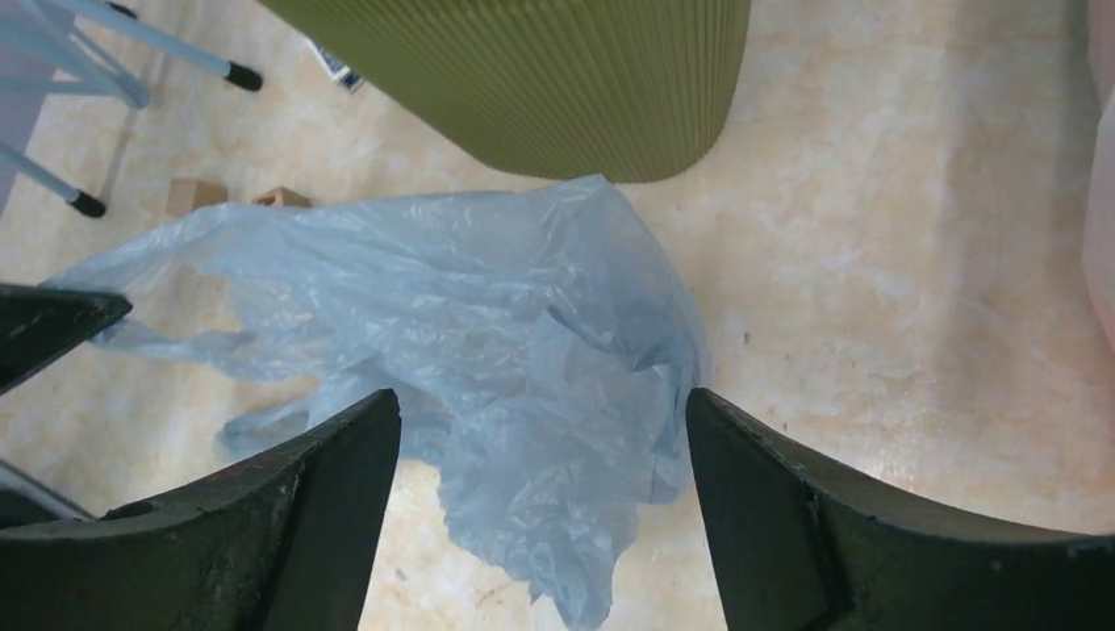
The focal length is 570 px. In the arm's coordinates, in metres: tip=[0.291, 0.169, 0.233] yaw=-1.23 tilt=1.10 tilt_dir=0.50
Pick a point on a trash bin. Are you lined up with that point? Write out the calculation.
Trash bin: at (575, 88)
Where the gripper would land, going straight down: (632, 415)
Error right in the image ~ -0.011 m
Error up in the image ~ 0.139 m
Image right, in the arm's axes = (cos(yaw), sin(yaw)) = (cos(-1.23), sin(-1.23)) = (0.334, -0.942)
Image up, in the arm's axes = (-sin(yaw), cos(yaw)) = (0.942, 0.334)
Move = error right * image right + error up * image up = -0.011 * (0.334, -0.942) + 0.139 * (0.942, 0.334) = (0.127, 0.057) m
Target = tip + move = (0.291, 0.169) + (0.127, 0.057) = (0.418, 0.226) m
Distance to move = sqrt(0.127**2 + 0.057**2) = 0.139 m
Lined up (within 0.02 m)? 0.139 >= 0.02, so no
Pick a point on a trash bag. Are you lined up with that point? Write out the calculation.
Trash bag: at (497, 303)
Where the gripper would land, going straight down: (632, 415)
Error right in the image ~ -0.074 m
Error up in the image ~ 0.061 m
Image right, in the arm's axes = (cos(yaw), sin(yaw)) = (cos(-1.23), sin(-1.23)) = (0.334, -0.942)
Image up, in the arm's axes = (-sin(yaw), cos(yaw)) = (0.942, 0.334)
Move = error right * image right + error up * image up = -0.074 * (0.334, -0.942) + 0.061 * (0.942, 0.334) = (0.033, 0.090) m
Target = tip + move = (0.291, 0.169) + (0.033, 0.090) = (0.324, 0.259) m
Distance to move = sqrt(0.033**2 + 0.090**2) = 0.096 m
Lined up (within 0.02 m)? 0.096 >= 0.02, so no
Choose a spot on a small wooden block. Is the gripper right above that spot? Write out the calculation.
Small wooden block: at (191, 193)
Where the gripper would land, going straight down: (632, 415)
Error right in the image ~ -0.363 m
Error up in the image ~ 0.181 m
Image right, in the arm's axes = (cos(yaw), sin(yaw)) = (cos(-1.23), sin(-1.23)) = (0.334, -0.942)
Image up, in the arm's axes = (-sin(yaw), cos(yaw)) = (0.942, 0.334)
Move = error right * image right + error up * image up = -0.363 * (0.334, -0.942) + 0.181 * (0.942, 0.334) = (0.049, 0.402) m
Target = tip + move = (0.291, 0.169) + (0.049, 0.402) = (0.340, 0.571) m
Distance to move = sqrt(0.049**2 + 0.402**2) = 0.405 m
Lined up (within 0.02 m)? 0.405 >= 0.02, so no
